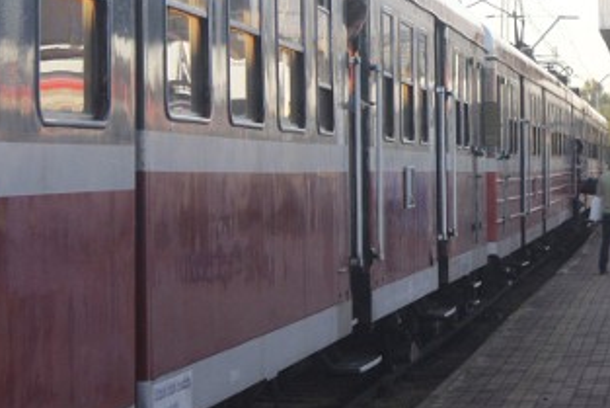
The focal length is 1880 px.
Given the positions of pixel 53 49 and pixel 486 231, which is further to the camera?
pixel 486 231

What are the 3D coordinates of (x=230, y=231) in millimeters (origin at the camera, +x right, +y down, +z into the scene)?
(-329, 121, 8420)

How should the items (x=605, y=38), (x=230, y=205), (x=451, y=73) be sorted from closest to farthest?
(x=230, y=205)
(x=451, y=73)
(x=605, y=38)

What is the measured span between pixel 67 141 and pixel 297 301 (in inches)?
149

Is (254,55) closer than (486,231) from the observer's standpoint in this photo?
Yes

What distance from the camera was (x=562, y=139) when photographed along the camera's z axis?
32.8m

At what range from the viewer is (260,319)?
29.5 feet

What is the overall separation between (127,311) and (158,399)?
501 millimetres

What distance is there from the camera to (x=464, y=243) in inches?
687

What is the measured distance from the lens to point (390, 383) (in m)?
14.6

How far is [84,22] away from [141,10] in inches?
23.9

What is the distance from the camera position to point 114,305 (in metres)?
6.72

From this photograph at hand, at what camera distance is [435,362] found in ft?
55.4

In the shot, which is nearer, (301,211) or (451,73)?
(301,211)

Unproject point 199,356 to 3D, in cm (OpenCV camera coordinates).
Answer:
(-43, 63, 784)

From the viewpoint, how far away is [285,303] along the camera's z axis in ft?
31.4

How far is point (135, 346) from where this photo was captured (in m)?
7.03

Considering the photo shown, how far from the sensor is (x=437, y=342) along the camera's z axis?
17.3 m

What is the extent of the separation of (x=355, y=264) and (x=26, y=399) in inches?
236

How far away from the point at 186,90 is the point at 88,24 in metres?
1.21

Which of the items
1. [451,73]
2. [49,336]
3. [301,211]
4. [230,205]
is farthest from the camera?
[451,73]

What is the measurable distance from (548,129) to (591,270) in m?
2.51

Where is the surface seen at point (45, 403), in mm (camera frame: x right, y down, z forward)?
(-813, 624, 5987)
